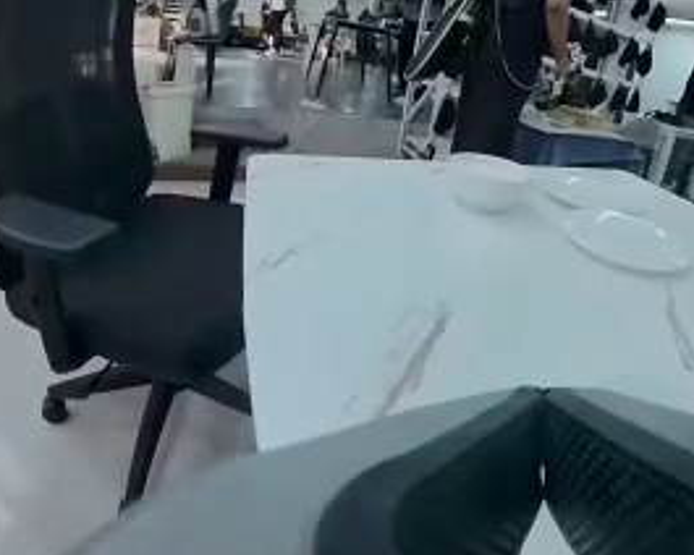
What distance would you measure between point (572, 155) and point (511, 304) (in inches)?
63.65

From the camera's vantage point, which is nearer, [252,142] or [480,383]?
[480,383]

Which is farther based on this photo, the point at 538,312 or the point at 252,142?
the point at 252,142

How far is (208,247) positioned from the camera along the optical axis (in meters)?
0.89

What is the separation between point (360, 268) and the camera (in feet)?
1.02

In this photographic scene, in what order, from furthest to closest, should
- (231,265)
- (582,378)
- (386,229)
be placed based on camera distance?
(231,265) → (386,229) → (582,378)

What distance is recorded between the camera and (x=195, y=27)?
2.69 metres

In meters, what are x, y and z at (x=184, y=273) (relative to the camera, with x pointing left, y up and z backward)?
(0.304, 0.001, -0.803)

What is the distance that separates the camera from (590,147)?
1.53m

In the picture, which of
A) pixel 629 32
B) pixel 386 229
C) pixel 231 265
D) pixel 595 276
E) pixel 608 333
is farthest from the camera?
pixel 629 32

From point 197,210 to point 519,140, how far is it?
1399 mm

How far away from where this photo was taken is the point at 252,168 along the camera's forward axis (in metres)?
0.47

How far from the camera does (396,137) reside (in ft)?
10.32

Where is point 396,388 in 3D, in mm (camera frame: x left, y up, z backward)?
(-23, -58, -212)

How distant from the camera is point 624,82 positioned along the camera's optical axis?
240.6 centimetres

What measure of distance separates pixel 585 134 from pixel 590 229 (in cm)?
147.5

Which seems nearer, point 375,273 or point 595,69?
point 375,273

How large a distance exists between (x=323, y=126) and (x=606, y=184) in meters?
2.63

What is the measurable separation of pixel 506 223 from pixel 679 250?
0.21 metres

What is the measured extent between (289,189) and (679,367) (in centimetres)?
39.1

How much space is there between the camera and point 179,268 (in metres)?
0.82

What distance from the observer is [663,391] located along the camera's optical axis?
187 mm

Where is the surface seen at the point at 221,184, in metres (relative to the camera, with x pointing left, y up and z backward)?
(0.326, 0.223, -1.065)
